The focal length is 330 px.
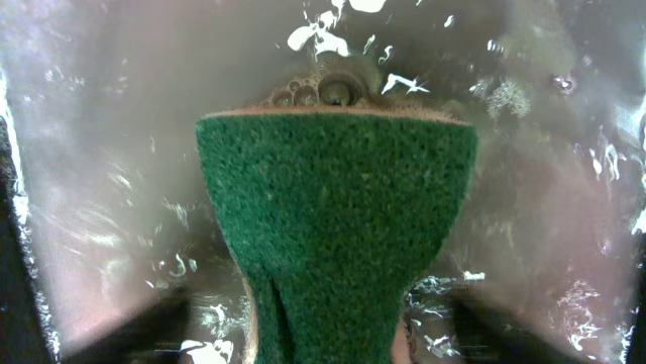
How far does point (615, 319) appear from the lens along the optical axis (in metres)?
0.092

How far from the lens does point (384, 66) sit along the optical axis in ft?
0.267

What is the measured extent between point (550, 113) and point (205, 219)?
0.096 meters

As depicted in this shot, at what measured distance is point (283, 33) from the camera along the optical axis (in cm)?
8.1

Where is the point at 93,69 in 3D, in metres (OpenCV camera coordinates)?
(-0.060, -0.029, 0.086)

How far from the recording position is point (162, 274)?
98mm

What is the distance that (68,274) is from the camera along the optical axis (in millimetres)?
100

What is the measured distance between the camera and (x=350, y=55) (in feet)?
0.266

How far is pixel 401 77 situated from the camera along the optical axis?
3.22 inches

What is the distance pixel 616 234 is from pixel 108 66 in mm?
142

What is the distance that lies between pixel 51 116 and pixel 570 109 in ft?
0.449

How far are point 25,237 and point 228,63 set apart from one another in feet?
0.266

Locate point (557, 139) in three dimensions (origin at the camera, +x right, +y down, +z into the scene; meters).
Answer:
(0.061, -0.011, 0.083)

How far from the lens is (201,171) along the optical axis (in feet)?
0.297

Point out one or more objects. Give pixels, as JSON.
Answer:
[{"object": "green sponge", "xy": [333, 222]}]

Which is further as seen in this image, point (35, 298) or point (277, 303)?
point (35, 298)

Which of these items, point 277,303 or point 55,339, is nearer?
point 277,303
